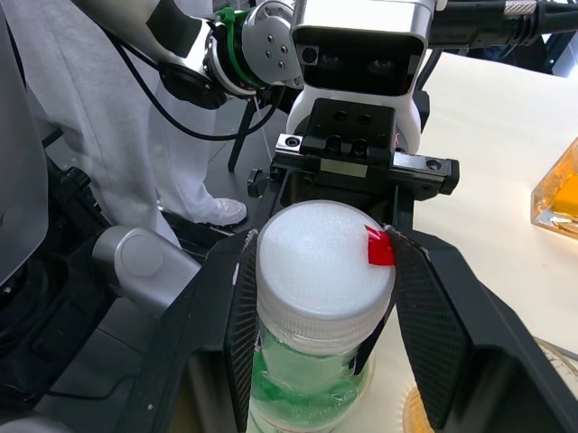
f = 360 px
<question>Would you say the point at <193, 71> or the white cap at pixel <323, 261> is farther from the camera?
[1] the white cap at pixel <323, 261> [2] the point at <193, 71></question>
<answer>2</answer>
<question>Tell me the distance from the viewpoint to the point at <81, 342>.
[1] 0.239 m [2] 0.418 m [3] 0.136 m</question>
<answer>2</answer>
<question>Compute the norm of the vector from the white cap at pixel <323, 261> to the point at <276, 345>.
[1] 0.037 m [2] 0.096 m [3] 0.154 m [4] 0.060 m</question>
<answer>1</answer>
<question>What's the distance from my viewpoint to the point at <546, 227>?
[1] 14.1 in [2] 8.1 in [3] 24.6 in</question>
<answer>1</answer>
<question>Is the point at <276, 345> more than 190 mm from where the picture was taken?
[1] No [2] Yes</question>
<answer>1</answer>
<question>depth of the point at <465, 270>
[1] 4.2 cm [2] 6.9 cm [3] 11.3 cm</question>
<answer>2</answer>
